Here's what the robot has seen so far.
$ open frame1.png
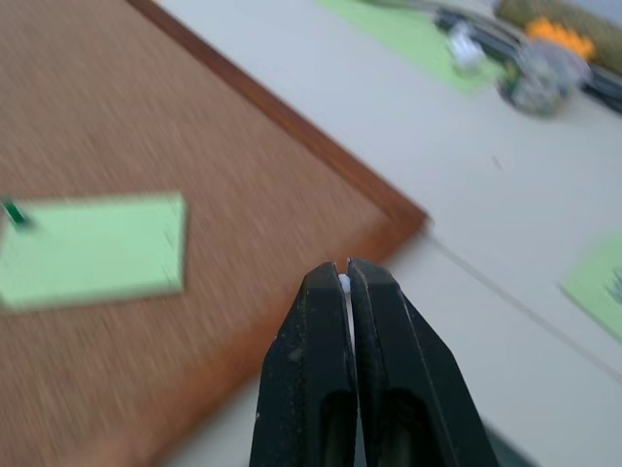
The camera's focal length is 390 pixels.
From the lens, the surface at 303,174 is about 225 millimeters away.
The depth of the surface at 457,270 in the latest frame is 221 millimeters.
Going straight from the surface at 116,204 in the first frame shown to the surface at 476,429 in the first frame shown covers 182 millimeters.
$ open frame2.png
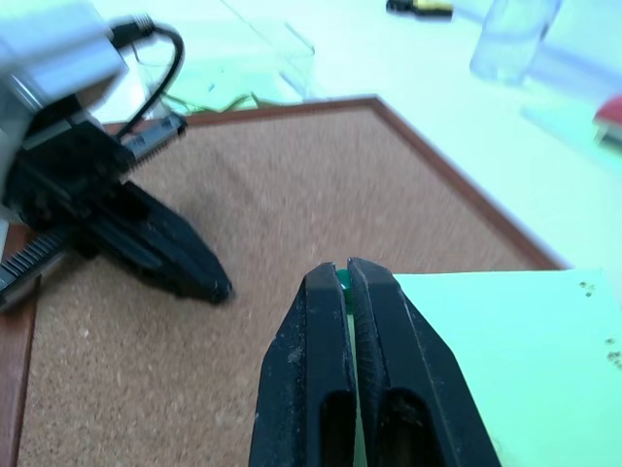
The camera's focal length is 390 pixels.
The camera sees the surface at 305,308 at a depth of 74 millimeters.
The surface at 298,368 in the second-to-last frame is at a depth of 65 millimeters.
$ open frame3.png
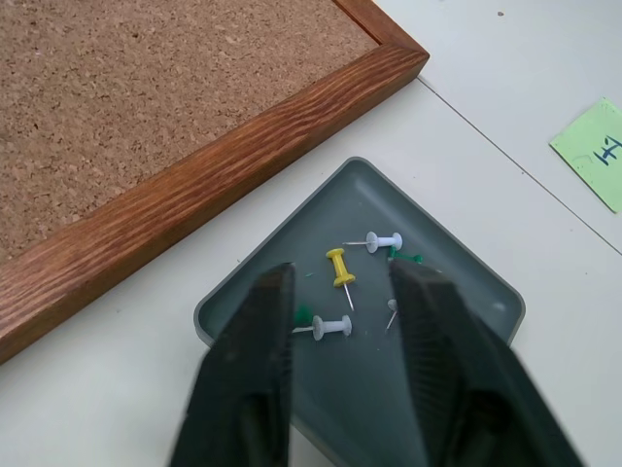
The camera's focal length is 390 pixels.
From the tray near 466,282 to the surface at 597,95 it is 194 millimeters.
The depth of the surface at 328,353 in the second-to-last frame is 64 millimeters.
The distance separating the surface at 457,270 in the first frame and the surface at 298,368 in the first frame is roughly 180 millimeters.
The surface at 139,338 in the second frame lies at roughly 171 millimeters from the camera.
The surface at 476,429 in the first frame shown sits 57 millimeters from the camera.
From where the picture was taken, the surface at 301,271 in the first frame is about 186 millimeters away.
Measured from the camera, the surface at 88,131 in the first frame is 213 millimeters away.
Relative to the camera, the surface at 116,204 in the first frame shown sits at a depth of 188 millimeters.
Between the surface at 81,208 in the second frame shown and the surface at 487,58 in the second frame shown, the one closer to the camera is the surface at 81,208 in the second frame shown.
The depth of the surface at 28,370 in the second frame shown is 155 millimeters.
